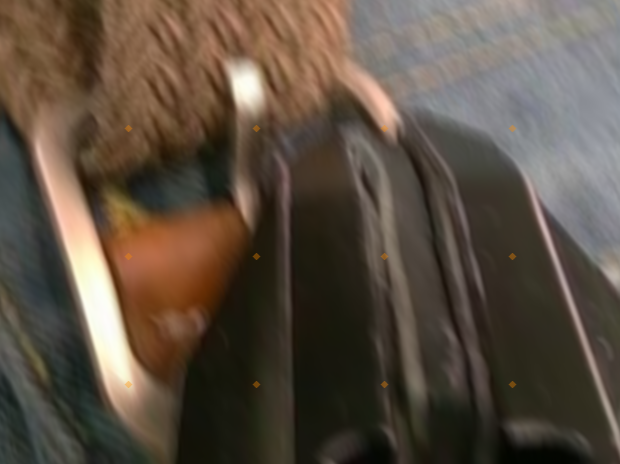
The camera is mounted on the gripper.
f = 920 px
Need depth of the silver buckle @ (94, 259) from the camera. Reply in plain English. From where the picture was taken, the silver buckle @ (94, 259) is about 3.6 inches away.
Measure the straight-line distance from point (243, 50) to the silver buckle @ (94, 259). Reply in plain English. The actual distance between point (243, 50) and the silver buckle @ (94, 259) is close to 1.0 inches.
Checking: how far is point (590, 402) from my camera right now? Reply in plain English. From the lens, point (590, 402) is about 2.4 inches away.
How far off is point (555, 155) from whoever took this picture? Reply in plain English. Relative to the camera, point (555, 155) sits at a depth of 4.4 inches.
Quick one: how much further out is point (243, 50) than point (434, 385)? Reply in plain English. Depth-wise, point (243, 50) exceeds point (434, 385) by 1.3 inches.
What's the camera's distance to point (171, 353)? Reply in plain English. In camera coordinates, point (171, 353) has a depth of 3.5 inches.
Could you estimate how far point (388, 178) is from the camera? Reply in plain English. The distance from the camera to point (388, 178) is 3.3 inches.
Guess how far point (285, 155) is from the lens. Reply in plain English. Looking through the camera, point (285, 155) is about 3.8 inches away.
